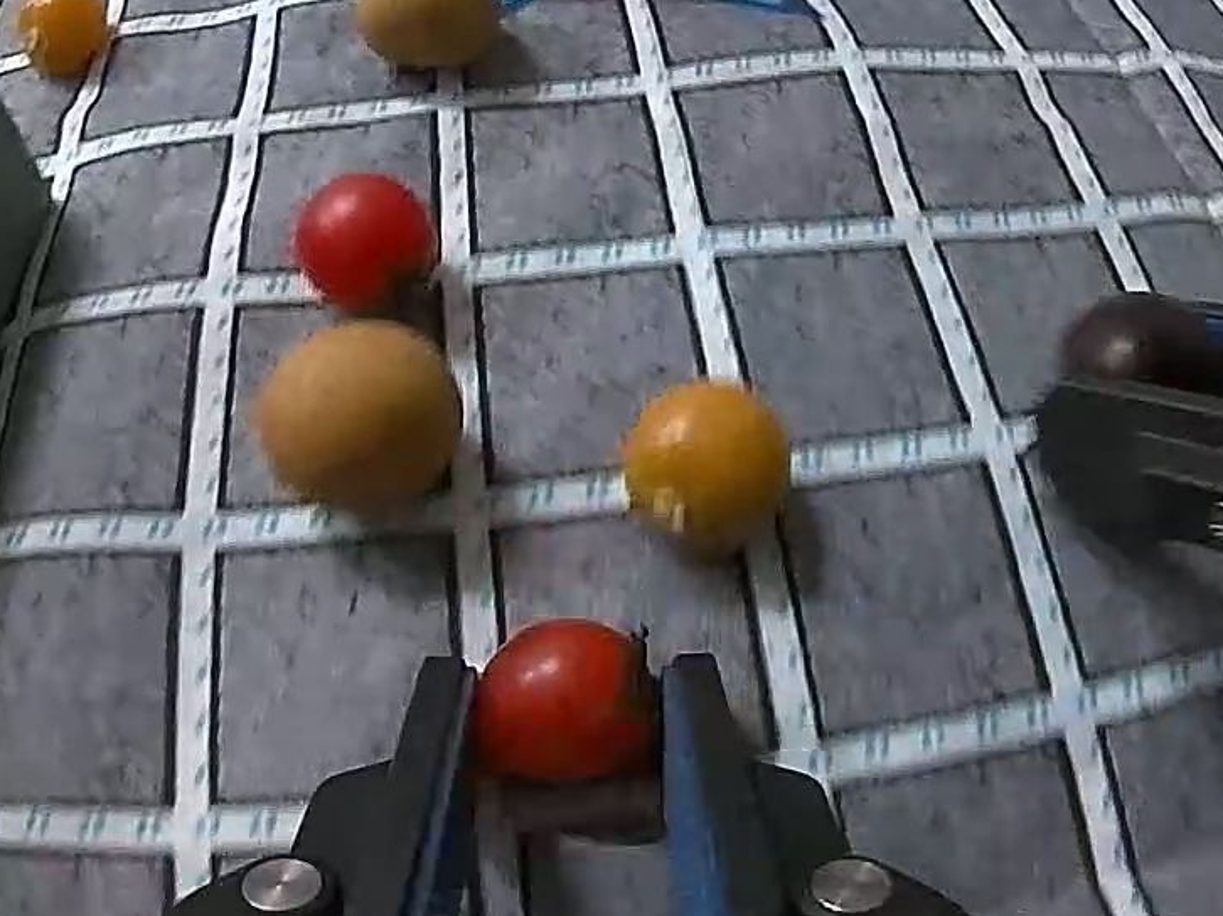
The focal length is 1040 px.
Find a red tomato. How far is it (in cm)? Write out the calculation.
Location: (563, 701)
Endpoints: (475, 701), (651, 701)
Apparent size = 651 - 475 = 176 px
Actual size ~ 2.0 cm
Depth = focal length * actual size / apparent size = 1040 * 2.0 / 176 = 11.8 cm
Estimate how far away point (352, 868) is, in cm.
8.4
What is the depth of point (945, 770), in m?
0.122
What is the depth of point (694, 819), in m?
0.093
